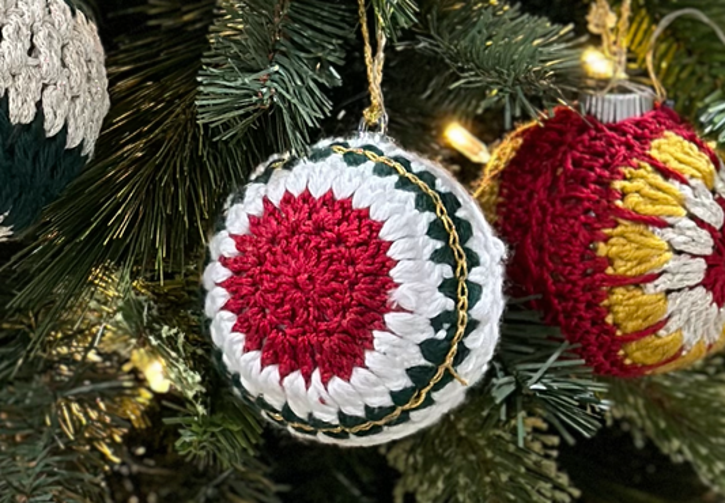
(1) Can you estimate how wide the string light at <467, 143> actually is (centimetres)?
Solution: 0.6 centimeters.
(2) The string light at <467, 143> is how far from the camera (centimetres)?
Solution: 36.8 centimeters.
